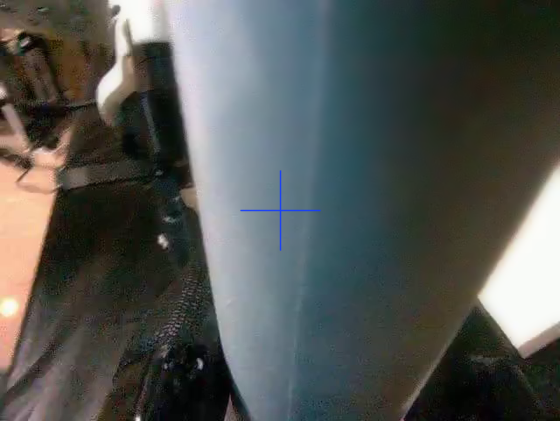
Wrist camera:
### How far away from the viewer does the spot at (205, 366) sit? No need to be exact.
Depth: 3 in.

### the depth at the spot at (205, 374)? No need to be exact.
The spot at (205, 374) sits about 3 in away.

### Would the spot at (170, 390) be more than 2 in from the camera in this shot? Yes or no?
yes

